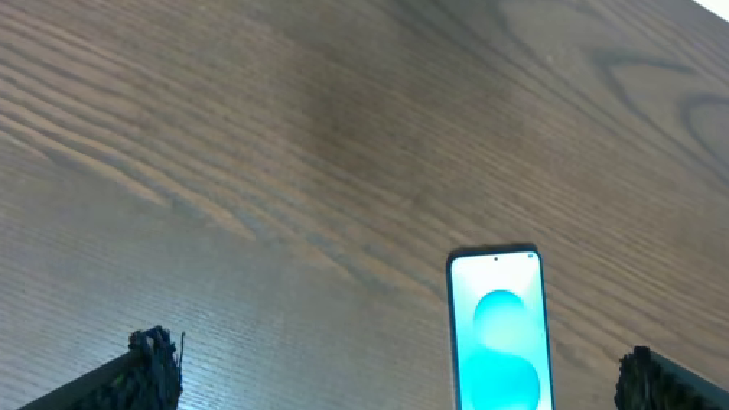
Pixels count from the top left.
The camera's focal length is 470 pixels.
- Tell me the distance between the camera and the point at (594, 130). Round it.
- 38 cm
- distance camera the point at (15, 166)
Round it.
- 30 cm
- distance camera the point at (514, 251)
Round it.
- 36 cm
